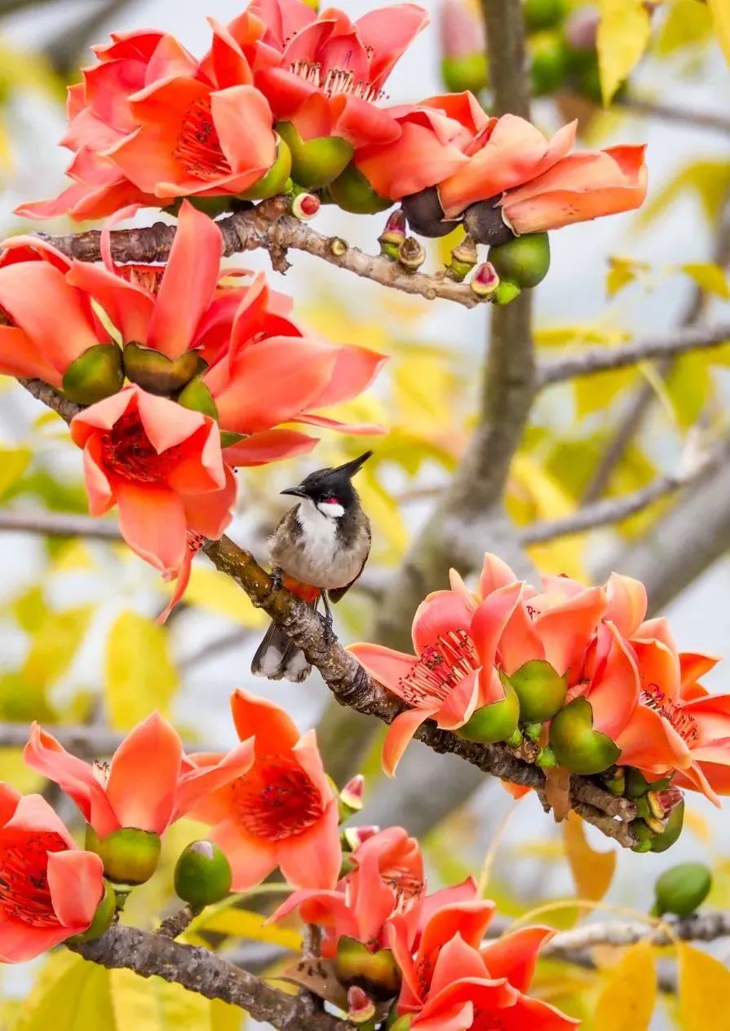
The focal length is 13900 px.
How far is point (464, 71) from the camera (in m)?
9.300
